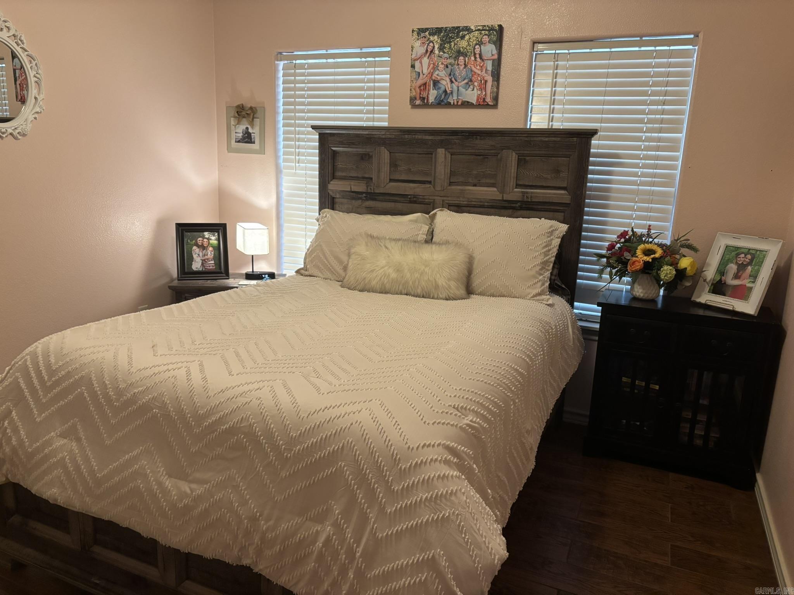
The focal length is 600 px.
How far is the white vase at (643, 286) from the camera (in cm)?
300.8
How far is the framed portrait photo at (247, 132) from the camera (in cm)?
394.2
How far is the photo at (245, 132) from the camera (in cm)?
394.2
